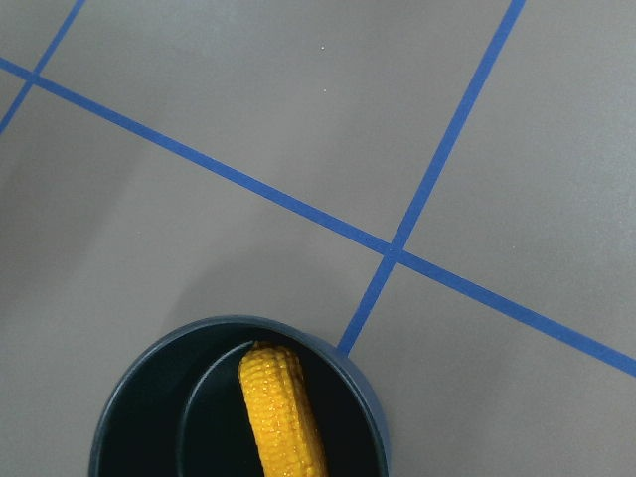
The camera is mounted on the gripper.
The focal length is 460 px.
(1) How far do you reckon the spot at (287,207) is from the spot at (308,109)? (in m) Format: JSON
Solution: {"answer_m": 0.085}
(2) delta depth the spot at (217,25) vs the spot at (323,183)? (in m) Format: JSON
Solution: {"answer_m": 0.058}
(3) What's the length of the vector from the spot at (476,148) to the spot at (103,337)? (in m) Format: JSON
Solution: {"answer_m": 0.332}
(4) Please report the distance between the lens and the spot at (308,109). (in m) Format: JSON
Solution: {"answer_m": 0.380}
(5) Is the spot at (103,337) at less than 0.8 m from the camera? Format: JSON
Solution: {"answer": true}
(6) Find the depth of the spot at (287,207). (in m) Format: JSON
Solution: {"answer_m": 0.366}
